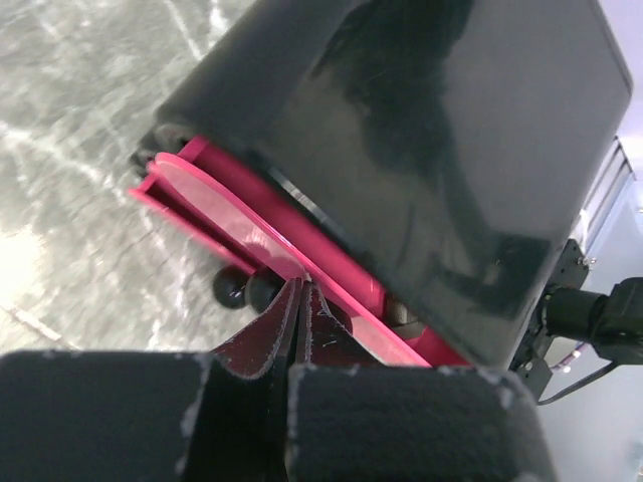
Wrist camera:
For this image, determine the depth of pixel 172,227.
10.9 in.
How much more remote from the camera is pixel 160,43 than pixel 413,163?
4.9 in.
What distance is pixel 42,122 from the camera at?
9.3 in.
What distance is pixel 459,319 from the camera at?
6.1 in.
